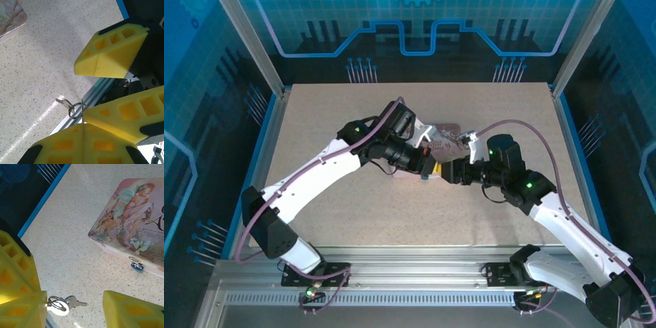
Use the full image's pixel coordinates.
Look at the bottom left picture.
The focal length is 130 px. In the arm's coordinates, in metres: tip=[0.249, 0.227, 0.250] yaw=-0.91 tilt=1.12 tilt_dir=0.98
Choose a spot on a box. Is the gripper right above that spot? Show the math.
Box: at (148, 222)
Where the gripper would land: (140, 319)
Gap right in the image: about 0.068 m
Gap up in the image: about 0.153 m
Image right, in the arm's axes = (cos(yaw), sin(yaw)) = (cos(-0.91), sin(-0.91)) = (0.614, -0.790)
Image up, in the arm's axes = (-sin(yaw), cos(yaw)) = (0.790, 0.614)
Move = gap right * image right + gap up * image up = 0.068 * (0.614, -0.790) + 0.153 * (0.790, 0.614) = (0.163, 0.040) m
New position = tip + move = (0.249, 0.227) + (0.163, 0.040) = (0.412, 0.267) m
Length of the move = sqrt(0.163^2 + 0.040^2) = 0.168 m
Lined up (within 0.02 m)? 0.168 >= 0.02, so no
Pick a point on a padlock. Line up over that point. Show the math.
Padlock: at (136, 266)
Where the gripper would land: (140, 319)
Gap right in the image: about 0.023 m, ignoring height (the point only appears left of the landing spot because of the viewpoint)
Gap up in the image: about 0.088 m
Image right, in the arm's axes = (cos(yaw), sin(yaw)) = (cos(-0.91), sin(-0.91)) = (0.614, -0.790)
Image up, in the arm's axes = (-sin(yaw), cos(yaw)) = (0.790, 0.614)
Move = gap right * image right + gap up * image up = 0.023 * (0.614, -0.790) + 0.088 * (0.790, 0.614) = (0.084, 0.036) m
New position = tip + move = (0.249, 0.227) + (0.084, 0.036) = (0.333, 0.263) m
Length of the move = sqrt(0.084^2 + 0.036^2) = 0.091 m
Already lined up (within 0.02 m)? 0.091 >= 0.02, so no
